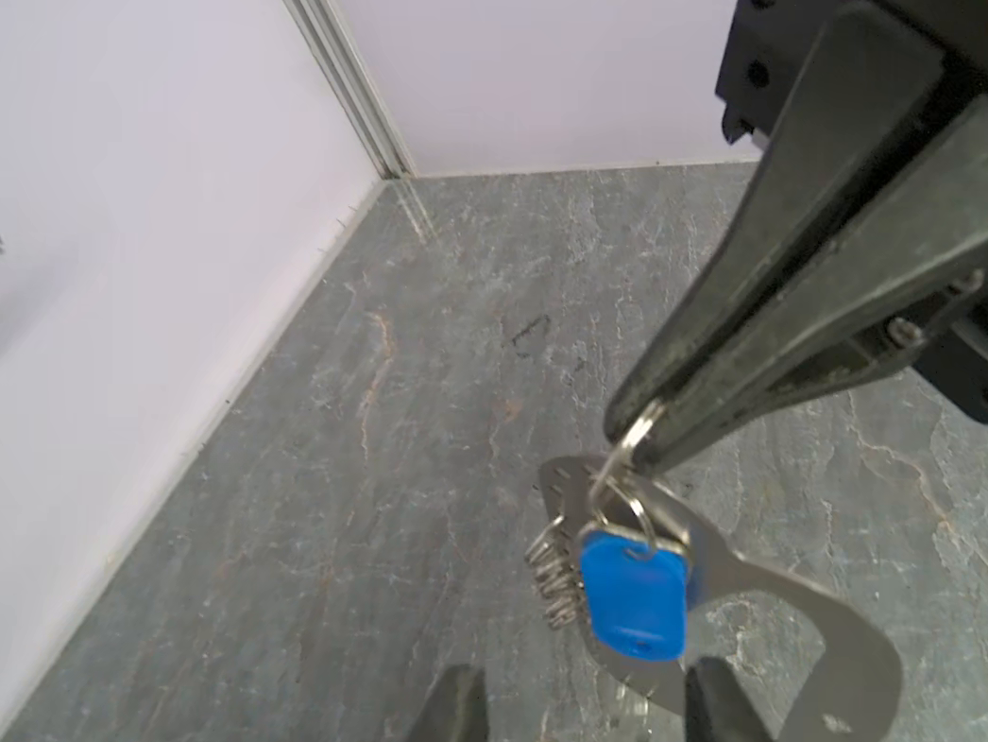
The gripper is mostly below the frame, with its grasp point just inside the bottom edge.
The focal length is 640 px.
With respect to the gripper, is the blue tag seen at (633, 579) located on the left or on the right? right
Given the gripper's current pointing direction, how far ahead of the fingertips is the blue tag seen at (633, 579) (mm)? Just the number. 19
